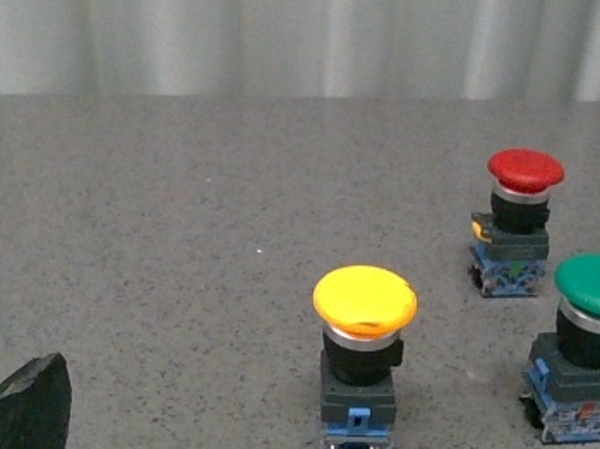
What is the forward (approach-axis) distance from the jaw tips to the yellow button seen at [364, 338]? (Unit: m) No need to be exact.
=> 0.12 m.
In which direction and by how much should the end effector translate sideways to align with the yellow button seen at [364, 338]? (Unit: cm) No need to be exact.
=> 2 cm to the right.
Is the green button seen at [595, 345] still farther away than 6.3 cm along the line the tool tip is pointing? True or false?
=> True.
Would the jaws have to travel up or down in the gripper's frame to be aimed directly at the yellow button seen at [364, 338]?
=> Down.
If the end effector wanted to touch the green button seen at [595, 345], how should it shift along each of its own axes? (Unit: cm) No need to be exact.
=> 11 cm to the right, 11 cm down and 13 cm forward.
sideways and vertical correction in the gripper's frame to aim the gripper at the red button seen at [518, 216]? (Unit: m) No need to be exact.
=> 0.12 m to the right and 0.11 m down.
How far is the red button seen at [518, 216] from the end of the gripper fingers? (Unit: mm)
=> 281 mm.
